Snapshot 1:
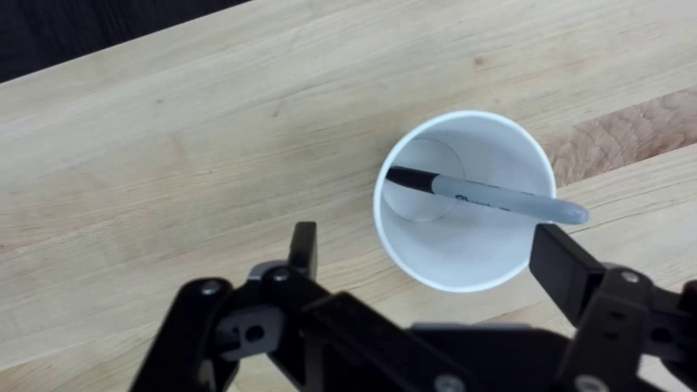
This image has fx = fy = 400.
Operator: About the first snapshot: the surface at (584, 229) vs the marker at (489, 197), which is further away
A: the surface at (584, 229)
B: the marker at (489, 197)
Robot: A
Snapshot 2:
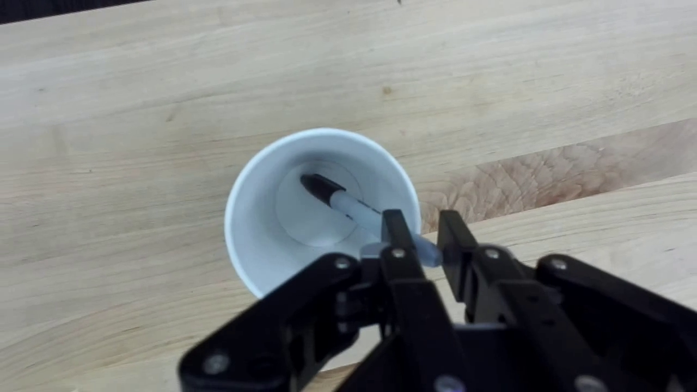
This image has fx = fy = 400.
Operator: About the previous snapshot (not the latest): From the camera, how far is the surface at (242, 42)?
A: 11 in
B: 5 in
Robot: A
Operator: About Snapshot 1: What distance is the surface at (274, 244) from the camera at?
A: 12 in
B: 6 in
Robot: A
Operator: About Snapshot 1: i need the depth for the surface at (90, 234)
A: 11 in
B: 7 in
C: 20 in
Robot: A
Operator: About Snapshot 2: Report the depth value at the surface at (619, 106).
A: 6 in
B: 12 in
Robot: B
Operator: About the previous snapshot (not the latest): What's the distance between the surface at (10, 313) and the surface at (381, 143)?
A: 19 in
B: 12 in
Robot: B
